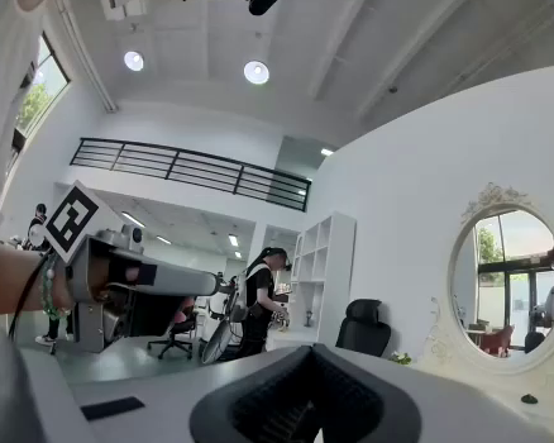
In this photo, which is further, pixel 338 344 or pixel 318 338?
pixel 318 338

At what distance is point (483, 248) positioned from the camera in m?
0.497

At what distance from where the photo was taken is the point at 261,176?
4.322 meters

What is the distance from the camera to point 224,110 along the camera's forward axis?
184.31 inches

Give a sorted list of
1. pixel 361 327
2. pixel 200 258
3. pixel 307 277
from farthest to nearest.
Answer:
pixel 200 258 > pixel 307 277 > pixel 361 327

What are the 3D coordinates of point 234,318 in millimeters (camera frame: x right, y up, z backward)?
(-392, -817, -1528)

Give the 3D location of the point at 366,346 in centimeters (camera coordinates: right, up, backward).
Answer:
(52.0, -75.5, -91.4)

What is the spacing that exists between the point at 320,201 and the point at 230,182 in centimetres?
210.8

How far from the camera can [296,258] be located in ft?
7.932

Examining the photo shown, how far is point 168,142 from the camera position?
445.2 centimetres

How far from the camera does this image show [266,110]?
15.359ft

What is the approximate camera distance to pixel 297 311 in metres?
2.030

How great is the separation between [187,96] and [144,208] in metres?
2.921

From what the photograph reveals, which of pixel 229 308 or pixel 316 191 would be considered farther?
pixel 316 191

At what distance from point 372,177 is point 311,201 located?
2.136 m

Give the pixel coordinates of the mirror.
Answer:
(516, 286)

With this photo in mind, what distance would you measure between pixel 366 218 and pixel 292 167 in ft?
12.297

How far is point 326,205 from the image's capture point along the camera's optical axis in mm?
2723
